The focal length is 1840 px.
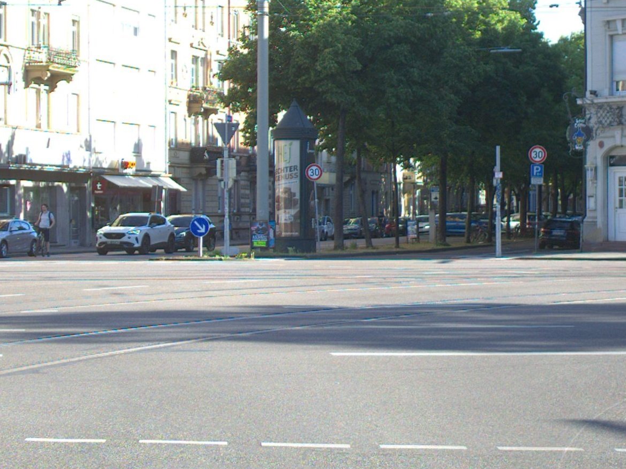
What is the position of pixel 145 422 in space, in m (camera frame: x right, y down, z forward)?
(-1.08, 1.21, 11.84)

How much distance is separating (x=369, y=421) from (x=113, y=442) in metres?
2.03

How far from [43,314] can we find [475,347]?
6.34m

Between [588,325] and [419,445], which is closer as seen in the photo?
[419,445]

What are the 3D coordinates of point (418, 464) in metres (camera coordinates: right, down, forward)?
(0.59, 1.28, 10.32)

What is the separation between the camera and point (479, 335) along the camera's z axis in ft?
63.8

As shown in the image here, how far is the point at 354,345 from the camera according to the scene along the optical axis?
708 inches

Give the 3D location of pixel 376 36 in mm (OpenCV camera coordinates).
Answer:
(2298, -7097, 66388)

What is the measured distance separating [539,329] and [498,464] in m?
9.67

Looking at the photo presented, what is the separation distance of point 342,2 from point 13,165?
18189 mm

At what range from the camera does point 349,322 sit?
69.1 feet

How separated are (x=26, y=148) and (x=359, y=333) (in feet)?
198

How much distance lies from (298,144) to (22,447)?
54.9 m

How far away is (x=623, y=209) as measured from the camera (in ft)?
196

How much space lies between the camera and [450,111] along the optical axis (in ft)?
229

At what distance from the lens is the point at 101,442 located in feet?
36.2

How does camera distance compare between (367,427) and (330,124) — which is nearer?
(367,427)

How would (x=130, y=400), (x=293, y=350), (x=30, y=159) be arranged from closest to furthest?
(x=130, y=400) → (x=293, y=350) → (x=30, y=159)

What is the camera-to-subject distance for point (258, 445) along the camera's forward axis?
10.9 m

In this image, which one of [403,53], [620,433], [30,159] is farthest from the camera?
[30,159]

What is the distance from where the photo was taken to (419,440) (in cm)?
1130

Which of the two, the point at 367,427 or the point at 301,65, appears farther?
the point at 301,65

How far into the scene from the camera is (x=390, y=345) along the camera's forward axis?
18054 mm
